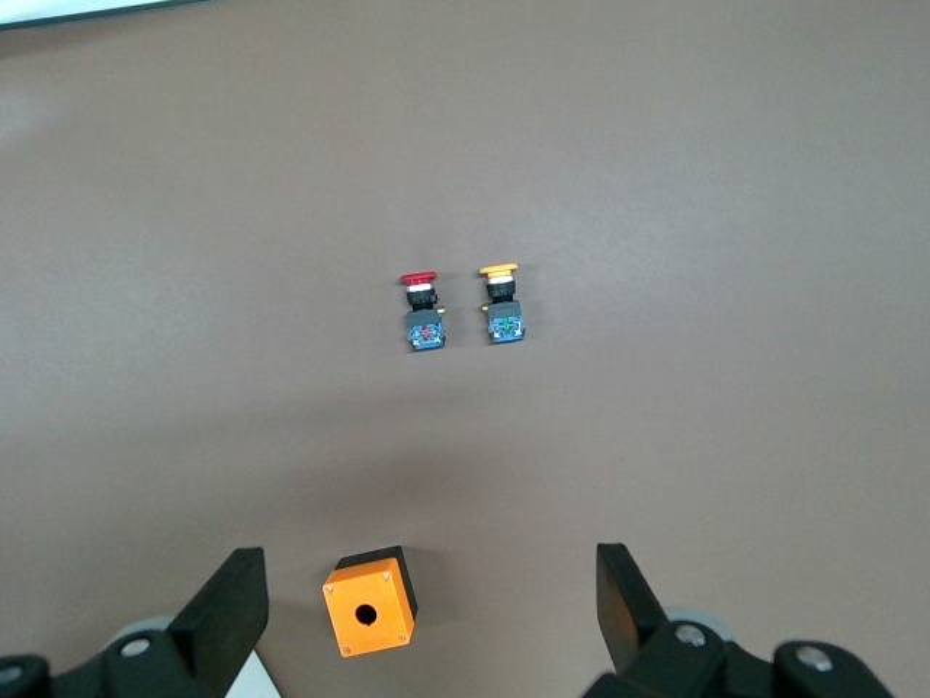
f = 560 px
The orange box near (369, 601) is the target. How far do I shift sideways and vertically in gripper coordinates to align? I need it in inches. left by 3.3 and down by 9.1
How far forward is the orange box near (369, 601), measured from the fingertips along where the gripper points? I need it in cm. 36.5
